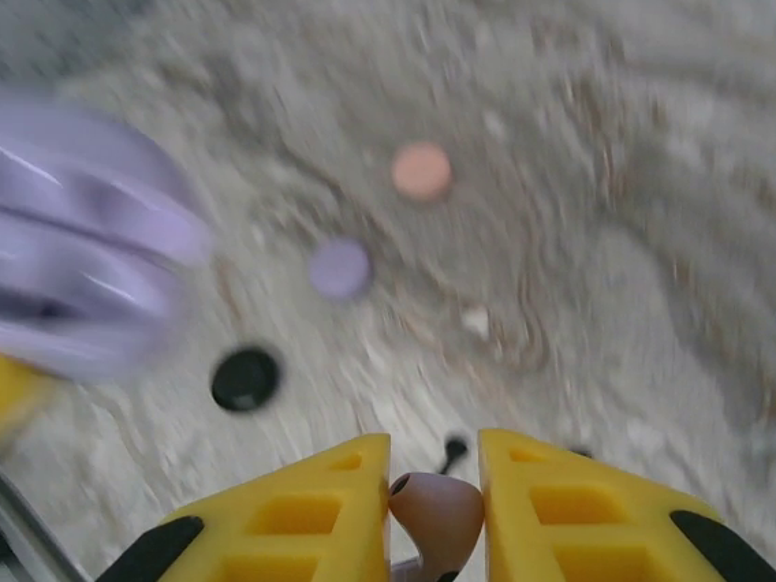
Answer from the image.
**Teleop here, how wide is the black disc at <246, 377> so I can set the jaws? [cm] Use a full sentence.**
The black disc at <246, 377> measures 4.8 cm across.

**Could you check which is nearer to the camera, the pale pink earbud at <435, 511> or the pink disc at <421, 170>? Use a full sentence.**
Weighing the pale pink earbud at <435, 511> against the pink disc at <421, 170> for camera distance, the nearer is the pale pink earbud.

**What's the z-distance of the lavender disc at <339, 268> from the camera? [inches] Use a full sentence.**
The distance between the lens and the lavender disc at <339, 268> is 16.0 in.

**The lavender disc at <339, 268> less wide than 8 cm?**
Yes.

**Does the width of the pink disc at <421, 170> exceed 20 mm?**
Yes.

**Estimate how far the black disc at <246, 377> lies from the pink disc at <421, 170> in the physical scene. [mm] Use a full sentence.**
The Euclidean distance from the pink disc at <421, 170> to the black disc at <246, 377> measures 208 mm.

